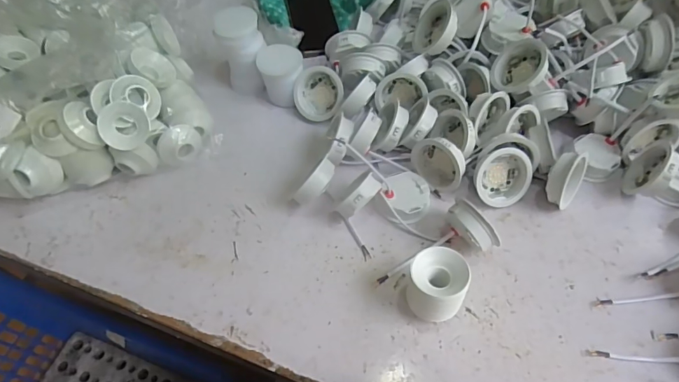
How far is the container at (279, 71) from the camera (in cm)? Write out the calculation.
Edges: (280, 44), (280, 106)
Real span ≈ 9.1 cm
Span in the image = 106 − 44 = 62 px
Focal length ≈ 420 px
Distance = focal length × real span / span in the image = 420 × 9.1 / 62 = 61.6 cm
